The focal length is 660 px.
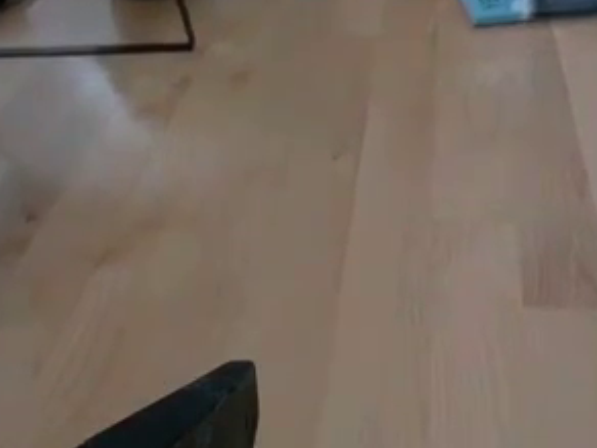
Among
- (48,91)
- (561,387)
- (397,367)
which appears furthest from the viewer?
(48,91)

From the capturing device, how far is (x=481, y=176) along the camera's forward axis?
0.360m

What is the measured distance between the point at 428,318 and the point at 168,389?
0.377 feet

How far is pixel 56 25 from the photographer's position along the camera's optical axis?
58.0 centimetres

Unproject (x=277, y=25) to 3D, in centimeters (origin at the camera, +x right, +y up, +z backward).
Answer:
(-1.4, 15.2, -53.4)

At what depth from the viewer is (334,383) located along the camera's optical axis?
0.888ft

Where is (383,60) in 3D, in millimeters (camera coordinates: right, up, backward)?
(61, 114, -472)

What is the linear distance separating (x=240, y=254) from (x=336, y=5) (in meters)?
0.288

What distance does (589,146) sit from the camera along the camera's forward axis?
1.204 ft

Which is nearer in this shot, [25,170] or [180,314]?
[180,314]

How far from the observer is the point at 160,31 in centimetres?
54.8

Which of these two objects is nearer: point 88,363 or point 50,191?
point 88,363

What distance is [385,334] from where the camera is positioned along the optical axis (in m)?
0.286

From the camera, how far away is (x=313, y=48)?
49.8 centimetres

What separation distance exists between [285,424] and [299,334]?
46 millimetres

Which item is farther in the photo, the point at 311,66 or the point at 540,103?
the point at 311,66

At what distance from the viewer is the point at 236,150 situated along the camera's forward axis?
0.411 metres

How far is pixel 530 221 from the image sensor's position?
0.327 metres

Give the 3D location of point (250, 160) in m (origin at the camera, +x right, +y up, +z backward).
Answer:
(-0.026, 0.037, -0.402)

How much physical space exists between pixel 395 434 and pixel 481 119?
8.84 inches

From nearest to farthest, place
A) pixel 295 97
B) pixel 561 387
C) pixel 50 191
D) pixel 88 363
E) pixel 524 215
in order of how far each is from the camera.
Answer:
pixel 561 387, pixel 88 363, pixel 524 215, pixel 50 191, pixel 295 97

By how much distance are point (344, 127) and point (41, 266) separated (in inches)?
7.33

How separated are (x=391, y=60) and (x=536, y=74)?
101mm
